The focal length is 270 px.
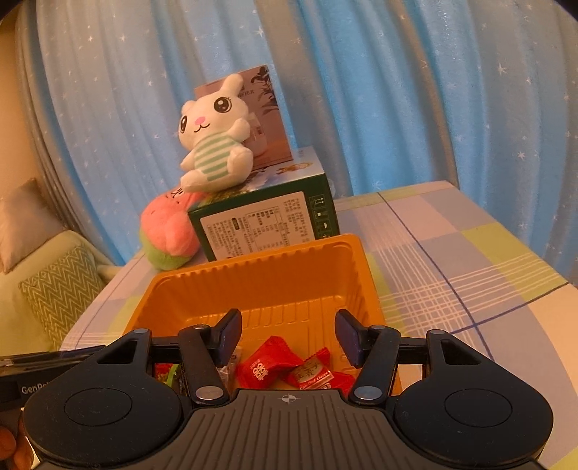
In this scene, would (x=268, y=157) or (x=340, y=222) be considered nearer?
(x=268, y=157)

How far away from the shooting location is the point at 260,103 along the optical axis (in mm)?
413

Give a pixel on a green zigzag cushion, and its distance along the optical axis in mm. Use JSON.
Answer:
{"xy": [60, 293], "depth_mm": 835}

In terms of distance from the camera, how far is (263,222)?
37.3 centimetres

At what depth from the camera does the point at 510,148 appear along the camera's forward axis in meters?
0.458

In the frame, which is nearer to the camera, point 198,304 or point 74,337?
point 198,304

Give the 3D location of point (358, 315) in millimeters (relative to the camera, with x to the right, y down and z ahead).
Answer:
(65, 60, 237)

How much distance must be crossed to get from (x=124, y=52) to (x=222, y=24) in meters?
0.353

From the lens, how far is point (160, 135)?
711mm

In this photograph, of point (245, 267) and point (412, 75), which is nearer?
point (245, 267)

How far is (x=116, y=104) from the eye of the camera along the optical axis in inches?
28.78

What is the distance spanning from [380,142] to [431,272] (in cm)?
44.0

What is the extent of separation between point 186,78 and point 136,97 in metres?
0.177

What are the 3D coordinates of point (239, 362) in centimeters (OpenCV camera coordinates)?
(-5.1, 11.8, 26.5)

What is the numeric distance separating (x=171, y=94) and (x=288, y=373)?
0.789 meters

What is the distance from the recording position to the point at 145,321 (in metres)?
0.289

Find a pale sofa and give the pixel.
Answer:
[19,319]

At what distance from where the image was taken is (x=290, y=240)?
1.262 feet

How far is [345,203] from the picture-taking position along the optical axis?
56.1 cm
